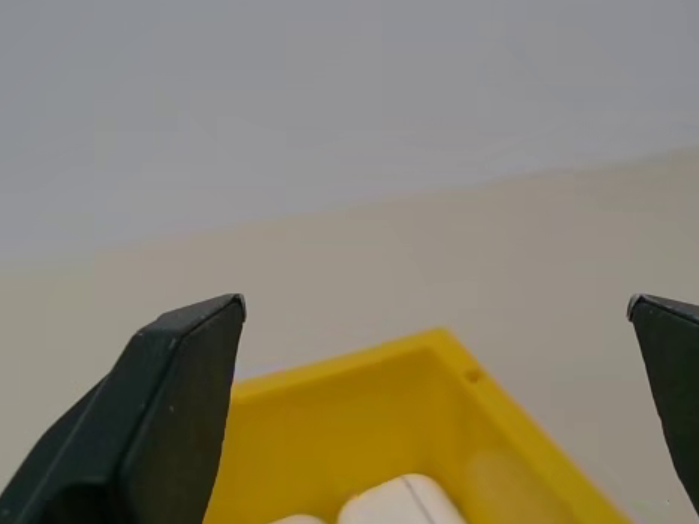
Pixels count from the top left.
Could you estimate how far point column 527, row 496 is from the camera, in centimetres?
16.5 centimetres
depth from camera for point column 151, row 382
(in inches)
2.7 inches
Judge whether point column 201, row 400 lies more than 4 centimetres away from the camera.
yes
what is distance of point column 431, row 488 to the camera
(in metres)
0.214 metres
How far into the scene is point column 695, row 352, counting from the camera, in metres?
0.080 metres
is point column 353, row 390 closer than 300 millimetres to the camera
yes
